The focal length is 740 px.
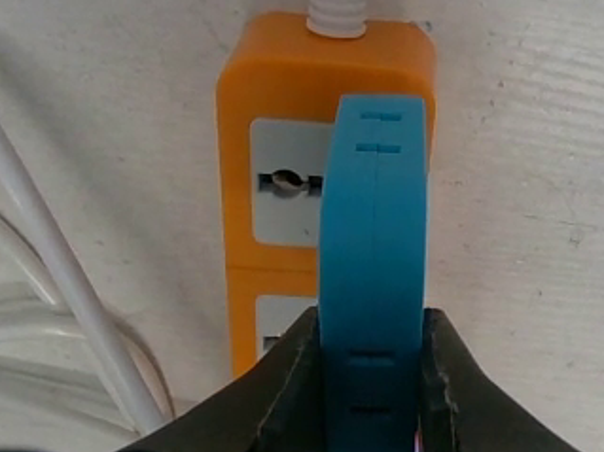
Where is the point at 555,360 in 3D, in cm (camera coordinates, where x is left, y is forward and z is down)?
(-8.3, 23.3, 4.4)

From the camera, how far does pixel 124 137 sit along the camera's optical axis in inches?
8.35

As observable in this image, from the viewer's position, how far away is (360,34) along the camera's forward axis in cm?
17.1

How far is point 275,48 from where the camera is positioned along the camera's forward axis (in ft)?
0.541

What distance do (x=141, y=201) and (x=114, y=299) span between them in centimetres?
3.9

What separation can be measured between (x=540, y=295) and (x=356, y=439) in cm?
11.2

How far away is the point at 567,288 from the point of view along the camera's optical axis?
0.713 ft

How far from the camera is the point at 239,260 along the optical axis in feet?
0.624

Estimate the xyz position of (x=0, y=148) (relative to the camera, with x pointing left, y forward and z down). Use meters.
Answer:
(0.076, 0.201, -0.020)

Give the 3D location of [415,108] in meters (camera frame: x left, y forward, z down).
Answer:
(-0.021, 0.136, -0.022)

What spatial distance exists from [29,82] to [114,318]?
80mm

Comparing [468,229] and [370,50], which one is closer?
[370,50]

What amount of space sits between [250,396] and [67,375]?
0.182 meters

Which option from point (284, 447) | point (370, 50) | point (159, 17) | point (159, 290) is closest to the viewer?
point (284, 447)

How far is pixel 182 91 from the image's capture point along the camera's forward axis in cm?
20.2

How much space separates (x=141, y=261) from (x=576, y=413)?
5.99 inches

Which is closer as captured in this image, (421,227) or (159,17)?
(421,227)

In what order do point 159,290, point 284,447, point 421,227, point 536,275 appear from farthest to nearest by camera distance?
point 159,290, point 536,275, point 421,227, point 284,447

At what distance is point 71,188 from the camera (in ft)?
0.732

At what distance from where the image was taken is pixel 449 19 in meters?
0.181

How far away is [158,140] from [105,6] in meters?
0.037

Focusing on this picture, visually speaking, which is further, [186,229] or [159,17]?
[186,229]

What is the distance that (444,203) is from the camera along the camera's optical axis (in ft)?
0.682
